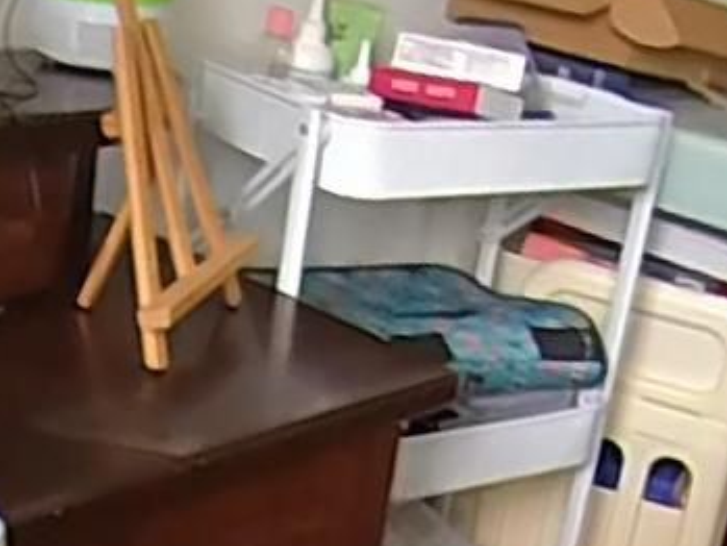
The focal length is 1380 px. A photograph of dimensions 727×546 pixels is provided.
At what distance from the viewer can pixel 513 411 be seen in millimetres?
1476

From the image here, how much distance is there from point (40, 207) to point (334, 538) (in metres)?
0.369

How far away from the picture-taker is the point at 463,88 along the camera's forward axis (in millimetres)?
1376

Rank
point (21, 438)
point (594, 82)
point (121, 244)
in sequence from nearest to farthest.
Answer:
point (21, 438) → point (121, 244) → point (594, 82)

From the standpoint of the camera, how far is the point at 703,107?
1.674 meters

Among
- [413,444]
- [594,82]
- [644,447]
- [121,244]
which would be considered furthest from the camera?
[644,447]

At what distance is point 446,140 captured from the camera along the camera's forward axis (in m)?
1.236

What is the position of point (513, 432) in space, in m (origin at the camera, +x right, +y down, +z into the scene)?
(0.150, 0.161, 1.412)

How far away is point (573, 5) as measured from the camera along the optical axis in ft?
5.084

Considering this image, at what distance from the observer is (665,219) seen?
1.570m

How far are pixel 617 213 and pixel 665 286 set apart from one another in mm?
104

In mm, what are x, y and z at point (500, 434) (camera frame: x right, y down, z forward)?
(137, 163, 1409)

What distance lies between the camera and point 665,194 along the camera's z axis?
1.492m

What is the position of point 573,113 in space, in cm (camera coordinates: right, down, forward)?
(21.7, -16.5, 145.8)

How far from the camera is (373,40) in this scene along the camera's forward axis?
1406 mm

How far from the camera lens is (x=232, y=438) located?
927 mm

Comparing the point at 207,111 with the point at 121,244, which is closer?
the point at 121,244

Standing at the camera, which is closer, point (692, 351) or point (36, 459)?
point (36, 459)

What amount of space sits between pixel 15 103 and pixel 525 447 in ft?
2.198

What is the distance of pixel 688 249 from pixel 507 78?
36.0cm

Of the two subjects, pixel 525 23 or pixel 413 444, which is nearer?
pixel 413 444

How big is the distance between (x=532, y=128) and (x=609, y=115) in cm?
18.9

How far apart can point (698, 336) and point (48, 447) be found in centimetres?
101.1
